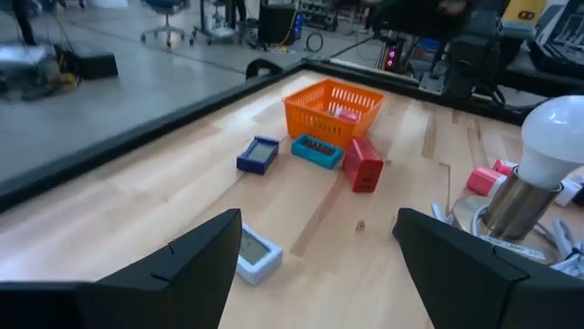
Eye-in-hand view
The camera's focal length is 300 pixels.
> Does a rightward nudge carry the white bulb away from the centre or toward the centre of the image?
away from the centre
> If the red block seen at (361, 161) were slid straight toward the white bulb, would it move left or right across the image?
right
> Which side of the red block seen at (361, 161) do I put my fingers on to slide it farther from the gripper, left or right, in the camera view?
left
